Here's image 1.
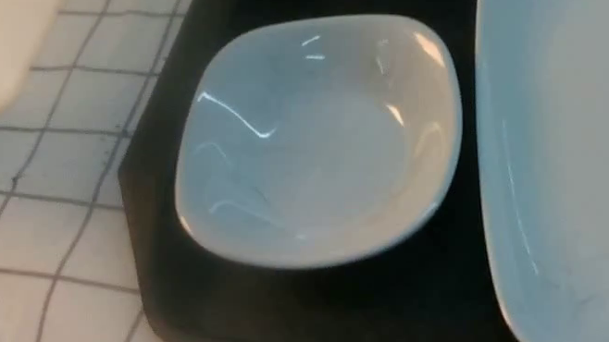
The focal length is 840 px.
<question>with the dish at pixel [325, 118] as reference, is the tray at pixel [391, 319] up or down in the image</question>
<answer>down</answer>
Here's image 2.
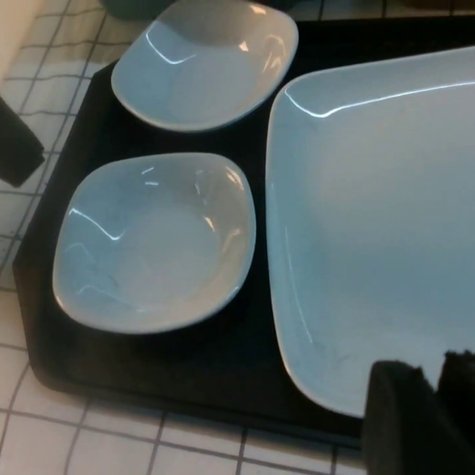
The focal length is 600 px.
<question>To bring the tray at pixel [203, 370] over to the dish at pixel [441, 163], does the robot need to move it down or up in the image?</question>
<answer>up</answer>
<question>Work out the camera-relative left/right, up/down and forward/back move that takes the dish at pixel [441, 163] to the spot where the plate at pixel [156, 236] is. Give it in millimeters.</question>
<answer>185 to the left; 46 down; 31 forward</answer>
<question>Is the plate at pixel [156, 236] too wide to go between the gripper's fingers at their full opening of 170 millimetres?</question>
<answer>no</answer>
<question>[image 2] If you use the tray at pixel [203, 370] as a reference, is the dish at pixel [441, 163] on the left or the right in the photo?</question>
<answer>right</answer>
